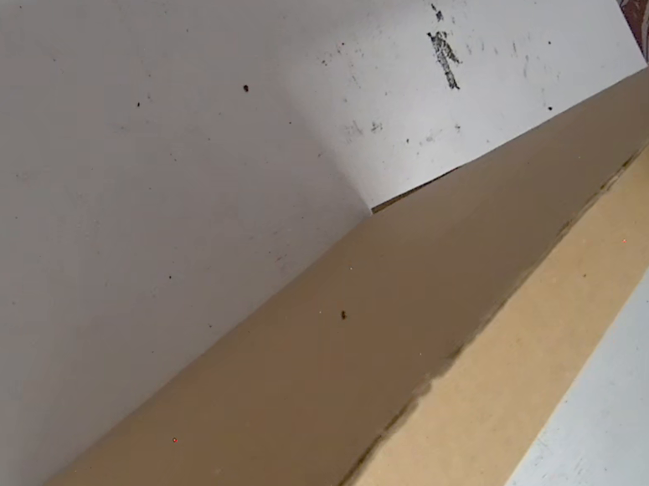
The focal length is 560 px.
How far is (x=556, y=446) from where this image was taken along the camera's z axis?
1.517 ft

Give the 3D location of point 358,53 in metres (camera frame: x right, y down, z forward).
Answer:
(0.019, -0.127, 0.446)

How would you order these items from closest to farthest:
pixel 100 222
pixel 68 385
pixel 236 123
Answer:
pixel 68 385
pixel 100 222
pixel 236 123

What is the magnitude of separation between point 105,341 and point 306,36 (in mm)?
251

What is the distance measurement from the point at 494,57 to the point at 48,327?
0.434 meters

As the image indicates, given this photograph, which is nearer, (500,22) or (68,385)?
(68,385)

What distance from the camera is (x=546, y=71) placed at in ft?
1.919

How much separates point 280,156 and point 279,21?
94mm

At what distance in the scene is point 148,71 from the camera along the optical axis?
33.3 cm

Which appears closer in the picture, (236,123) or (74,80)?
(74,80)

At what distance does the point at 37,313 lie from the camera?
0.837 ft

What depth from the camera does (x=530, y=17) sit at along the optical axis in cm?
59.3

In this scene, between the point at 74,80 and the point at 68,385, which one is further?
the point at 74,80

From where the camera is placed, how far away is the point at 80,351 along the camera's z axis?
263 millimetres

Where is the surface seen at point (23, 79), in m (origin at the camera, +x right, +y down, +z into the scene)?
(-0.161, -0.083, 0.283)

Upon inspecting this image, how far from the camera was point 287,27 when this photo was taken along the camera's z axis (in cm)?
41.1

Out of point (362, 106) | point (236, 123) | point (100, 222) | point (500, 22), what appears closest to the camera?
point (100, 222)

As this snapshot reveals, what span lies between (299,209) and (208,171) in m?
0.066

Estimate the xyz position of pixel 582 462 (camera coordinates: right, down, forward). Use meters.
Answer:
(0.186, 0.157, 0.474)

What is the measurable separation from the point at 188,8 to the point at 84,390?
0.233 meters

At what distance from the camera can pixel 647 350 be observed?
1.856 ft

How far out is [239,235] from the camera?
0.341m
